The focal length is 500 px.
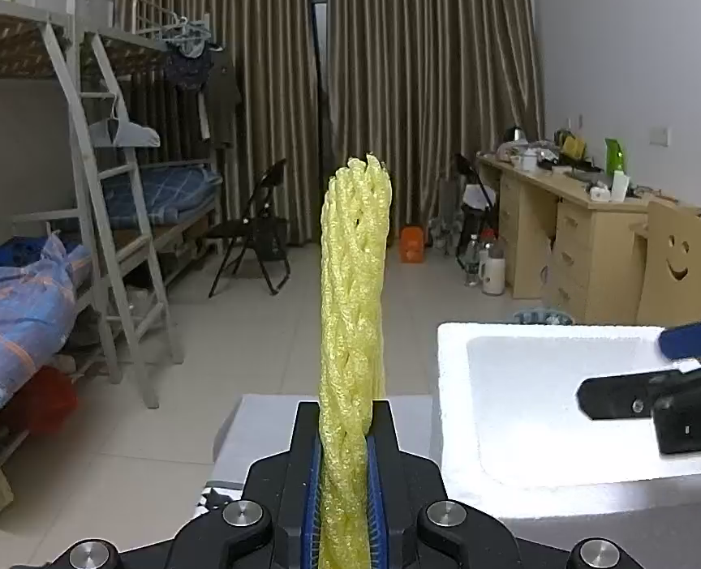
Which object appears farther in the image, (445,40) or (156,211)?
(445,40)

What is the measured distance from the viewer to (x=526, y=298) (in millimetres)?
2760

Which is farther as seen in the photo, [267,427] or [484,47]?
[484,47]

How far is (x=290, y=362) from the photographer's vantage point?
2171mm

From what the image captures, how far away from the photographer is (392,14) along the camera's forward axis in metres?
3.345

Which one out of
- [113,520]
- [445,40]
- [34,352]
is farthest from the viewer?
[445,40]

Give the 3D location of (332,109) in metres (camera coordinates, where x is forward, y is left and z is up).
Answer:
(3.592, 0.134, 1.316)

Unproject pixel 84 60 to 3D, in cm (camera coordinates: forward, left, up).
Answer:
(185.7, 119.1, 101.3)

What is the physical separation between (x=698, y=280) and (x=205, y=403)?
5.628 ft

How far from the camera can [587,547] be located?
66mm

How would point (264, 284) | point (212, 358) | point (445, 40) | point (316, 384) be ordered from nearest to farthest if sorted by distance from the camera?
1. point (316, 384)
2. point (212, 358)
3. point (264, 284)
4. point (445, 40)

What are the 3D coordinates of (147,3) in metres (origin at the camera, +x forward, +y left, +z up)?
(3.126, 1.528, 2.133)

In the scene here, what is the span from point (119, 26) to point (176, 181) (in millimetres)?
1534

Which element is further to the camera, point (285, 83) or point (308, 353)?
point (285, 83)

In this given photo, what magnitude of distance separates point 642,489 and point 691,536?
0.042m

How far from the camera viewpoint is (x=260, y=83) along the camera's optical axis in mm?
3523

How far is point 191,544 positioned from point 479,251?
3.051 m

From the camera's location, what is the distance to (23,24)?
1.299 m

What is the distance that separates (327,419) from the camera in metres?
0.103

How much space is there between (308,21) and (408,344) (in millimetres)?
2570

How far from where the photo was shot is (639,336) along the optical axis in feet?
1.002

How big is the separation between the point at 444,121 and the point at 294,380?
2473 mm

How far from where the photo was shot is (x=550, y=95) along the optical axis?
333.7 cm
